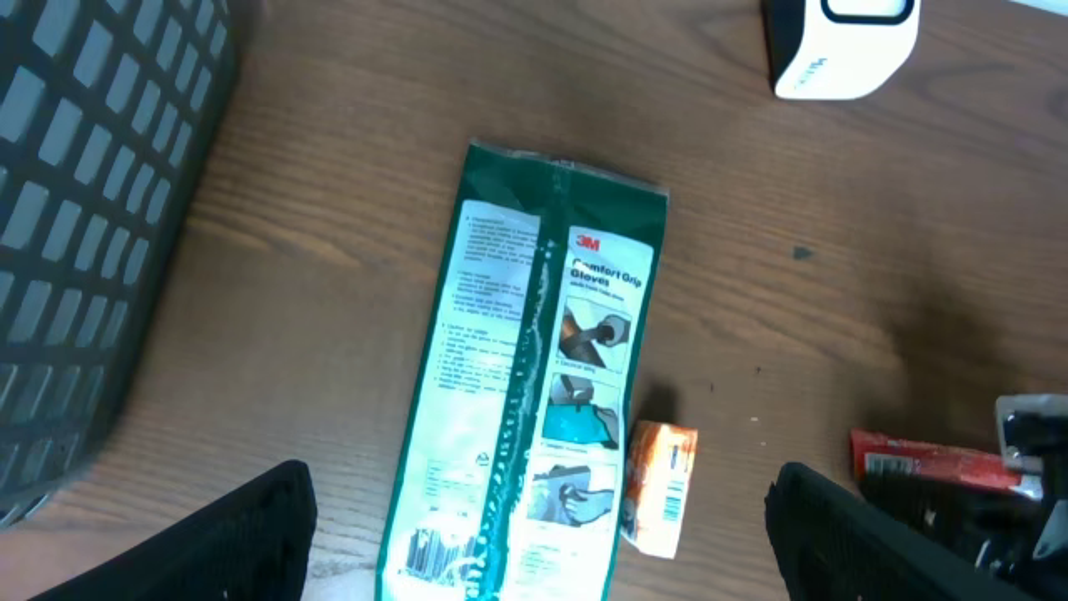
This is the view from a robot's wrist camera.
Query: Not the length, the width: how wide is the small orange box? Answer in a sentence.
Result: Edge to edge, the small orange box spans 36 mm.
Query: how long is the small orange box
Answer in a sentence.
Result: Measured along its longest side, the small orange box is about 75 mm.
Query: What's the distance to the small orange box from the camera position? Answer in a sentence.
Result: The small orange box is at a depth of 322 mm.
